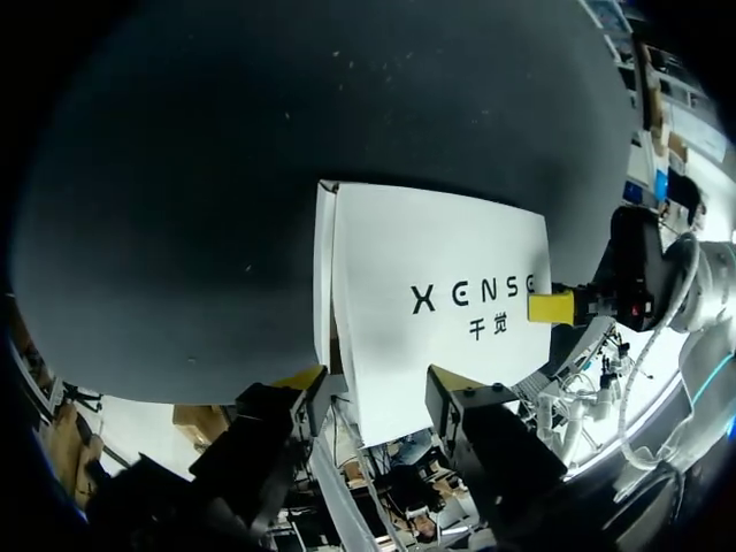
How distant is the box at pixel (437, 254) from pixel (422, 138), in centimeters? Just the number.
9.0

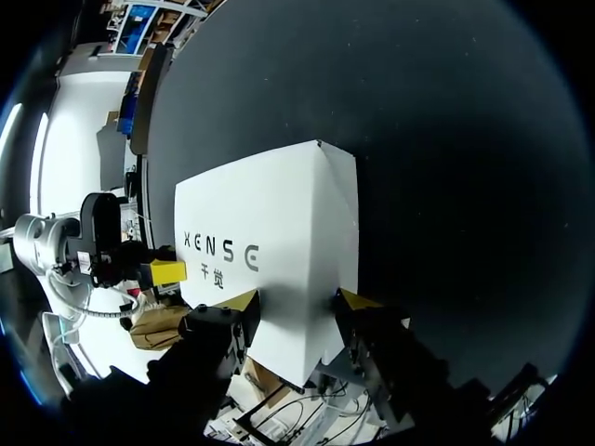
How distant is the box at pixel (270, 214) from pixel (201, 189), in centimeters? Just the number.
9.5

